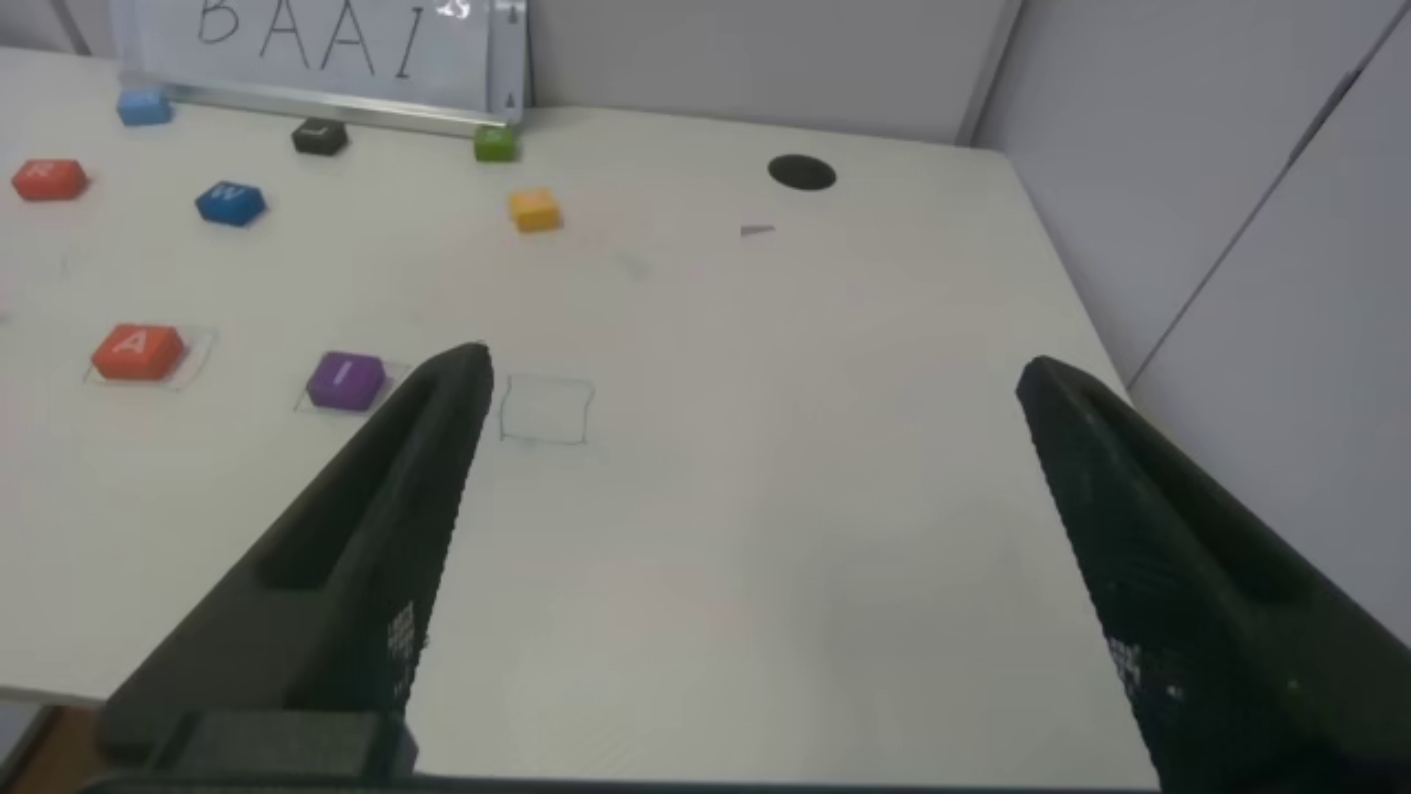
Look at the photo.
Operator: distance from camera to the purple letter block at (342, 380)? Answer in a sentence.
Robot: From the lens, the purple letter block at (342, 380) is about 0.387 metres away.
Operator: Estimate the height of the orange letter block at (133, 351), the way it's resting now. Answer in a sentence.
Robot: As it sits, the orange letter block at (133, 351) is 0.016 metres tall.
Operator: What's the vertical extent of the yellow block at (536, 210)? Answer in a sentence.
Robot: The yellow block at (536, 210) stands 0.017 metres high.
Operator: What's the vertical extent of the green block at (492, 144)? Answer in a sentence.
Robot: As it sits, the green block at (492, 144) is 0.019 metres tall.
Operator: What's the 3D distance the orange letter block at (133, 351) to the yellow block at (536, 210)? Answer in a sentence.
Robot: Measured point to point, the orange letter block at (133, 351) and the yellow block at (536, 210) are 0.255 metres apart.
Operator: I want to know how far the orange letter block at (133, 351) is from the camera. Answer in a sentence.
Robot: The orange letter block at (133, 351) is at a depth of 0.388 metres.
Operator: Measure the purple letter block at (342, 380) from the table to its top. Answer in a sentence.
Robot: The purple letter block at (342, 380) rises 0.015 metres from the table.
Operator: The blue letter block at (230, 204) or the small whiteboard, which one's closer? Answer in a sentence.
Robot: Between the small whiteboard and the blue letter block at (230, 204), the one that comes first in depth is the blue letter block.
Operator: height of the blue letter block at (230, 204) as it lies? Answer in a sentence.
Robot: As it sits, the blue letter block at (230, 204) is 0.018 metres tall.
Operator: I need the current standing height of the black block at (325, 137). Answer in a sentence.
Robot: As it sits, the black block at (325, 137) is 0.017 metres tall.
